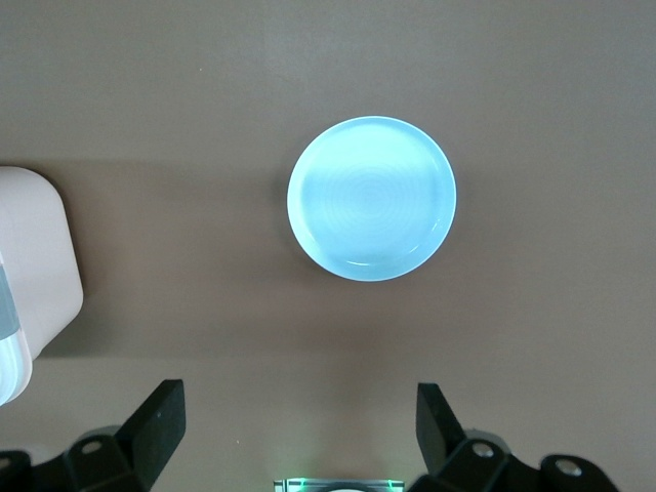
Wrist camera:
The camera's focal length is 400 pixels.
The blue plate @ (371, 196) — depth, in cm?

44.6

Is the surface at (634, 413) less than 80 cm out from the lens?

Yes

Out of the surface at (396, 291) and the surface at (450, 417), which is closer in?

surface at (450, 417)

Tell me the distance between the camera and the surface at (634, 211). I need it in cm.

45.2

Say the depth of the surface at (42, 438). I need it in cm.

58.1

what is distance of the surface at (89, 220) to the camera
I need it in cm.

46.5

